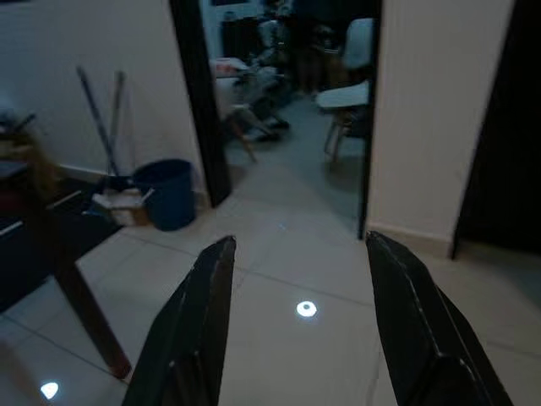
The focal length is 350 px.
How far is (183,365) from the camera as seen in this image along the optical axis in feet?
0.21

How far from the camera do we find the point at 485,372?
0.208 feet

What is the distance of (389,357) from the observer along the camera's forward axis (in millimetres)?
88

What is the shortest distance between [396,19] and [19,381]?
1502mm

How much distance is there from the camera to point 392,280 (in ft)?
0.29

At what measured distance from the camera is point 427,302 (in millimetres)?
75

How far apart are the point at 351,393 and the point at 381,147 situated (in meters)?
0.76

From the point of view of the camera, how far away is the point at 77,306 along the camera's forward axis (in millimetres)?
828

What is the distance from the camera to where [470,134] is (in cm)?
101.9

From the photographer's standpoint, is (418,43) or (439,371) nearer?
(439,371)

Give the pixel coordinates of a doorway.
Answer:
(279, 94)

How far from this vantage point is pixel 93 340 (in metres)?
0.89

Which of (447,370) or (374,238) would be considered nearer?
(447,370)

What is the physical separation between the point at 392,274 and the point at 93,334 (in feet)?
3.24

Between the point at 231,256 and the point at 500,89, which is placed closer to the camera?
the point at 231,256

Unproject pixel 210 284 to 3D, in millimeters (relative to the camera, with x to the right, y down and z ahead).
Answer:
(-15, 20, 82)

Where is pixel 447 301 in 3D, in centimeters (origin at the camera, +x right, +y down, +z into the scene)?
(4.0, 2.3, 7.7)

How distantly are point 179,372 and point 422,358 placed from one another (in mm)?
49
